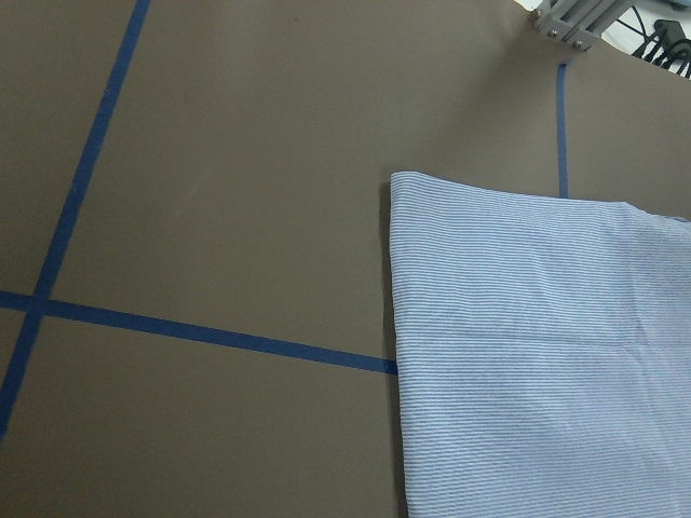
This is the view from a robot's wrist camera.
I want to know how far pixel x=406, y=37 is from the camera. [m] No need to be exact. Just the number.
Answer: 0.47
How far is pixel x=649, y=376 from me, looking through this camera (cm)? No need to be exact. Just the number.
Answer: 44
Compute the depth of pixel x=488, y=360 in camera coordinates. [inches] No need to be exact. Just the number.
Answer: 15
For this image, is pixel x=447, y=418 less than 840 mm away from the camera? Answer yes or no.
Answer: Yes
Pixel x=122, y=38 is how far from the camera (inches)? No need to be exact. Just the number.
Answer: 15
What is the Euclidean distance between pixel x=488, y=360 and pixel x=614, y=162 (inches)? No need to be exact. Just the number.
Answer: 11
